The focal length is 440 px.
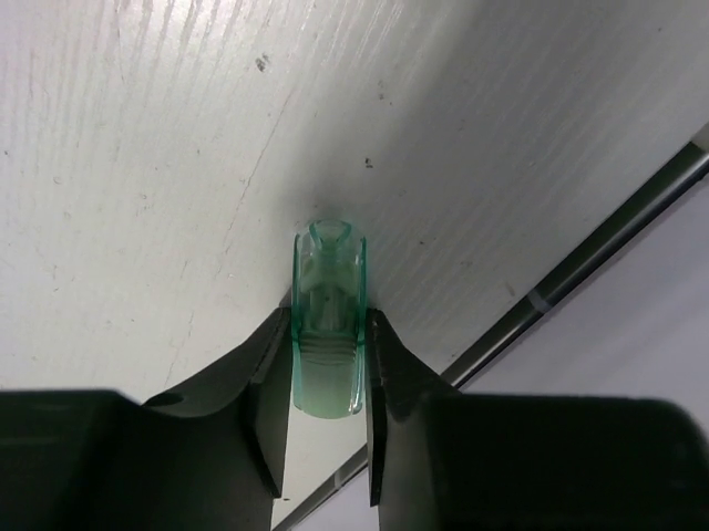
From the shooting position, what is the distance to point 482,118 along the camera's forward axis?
107mm

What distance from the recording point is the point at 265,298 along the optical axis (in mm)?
147

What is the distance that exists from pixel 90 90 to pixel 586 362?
0.590ft

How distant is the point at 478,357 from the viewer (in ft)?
0.533

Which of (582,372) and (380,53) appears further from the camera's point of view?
(582,372)

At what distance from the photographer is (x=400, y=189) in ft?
0.395

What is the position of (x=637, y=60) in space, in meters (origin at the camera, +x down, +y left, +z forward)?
(-0.048, -0.066, 0.098)

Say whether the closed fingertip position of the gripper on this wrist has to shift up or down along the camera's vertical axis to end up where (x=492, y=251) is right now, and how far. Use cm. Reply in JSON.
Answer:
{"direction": "up", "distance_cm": 2.2}

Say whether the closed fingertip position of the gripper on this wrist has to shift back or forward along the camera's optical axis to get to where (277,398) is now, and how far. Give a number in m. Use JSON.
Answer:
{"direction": "back", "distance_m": 0.046}

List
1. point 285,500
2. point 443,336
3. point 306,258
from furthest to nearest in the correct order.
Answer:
point 285,500 > point 443,336 > point 306,258

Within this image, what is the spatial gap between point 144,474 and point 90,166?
10.2cm

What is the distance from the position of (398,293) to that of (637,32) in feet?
0.299

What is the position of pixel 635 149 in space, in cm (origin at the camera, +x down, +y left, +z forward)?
(-3.1, -7.5, 11.1)

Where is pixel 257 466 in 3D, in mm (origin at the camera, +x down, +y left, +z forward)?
(38, 17, 84)

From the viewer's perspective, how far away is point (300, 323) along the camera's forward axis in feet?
0.437

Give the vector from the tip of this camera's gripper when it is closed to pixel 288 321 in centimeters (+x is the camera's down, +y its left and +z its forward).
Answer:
(-0.1, 1.2, -1.8)

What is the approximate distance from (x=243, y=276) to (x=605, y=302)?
11.9 cm

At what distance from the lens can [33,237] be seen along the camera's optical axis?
0.440 feet

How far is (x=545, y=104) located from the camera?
10.5cm

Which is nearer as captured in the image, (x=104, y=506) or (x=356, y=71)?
(x=104, y=506)

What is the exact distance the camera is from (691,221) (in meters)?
0.121

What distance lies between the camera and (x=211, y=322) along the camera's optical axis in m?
0.156

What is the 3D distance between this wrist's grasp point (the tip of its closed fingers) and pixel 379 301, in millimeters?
18

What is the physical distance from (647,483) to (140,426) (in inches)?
1.71

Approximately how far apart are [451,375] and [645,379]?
0.075m

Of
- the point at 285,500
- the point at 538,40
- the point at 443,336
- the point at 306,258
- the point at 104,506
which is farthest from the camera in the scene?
the point at 285,500

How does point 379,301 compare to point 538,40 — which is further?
point 379,301
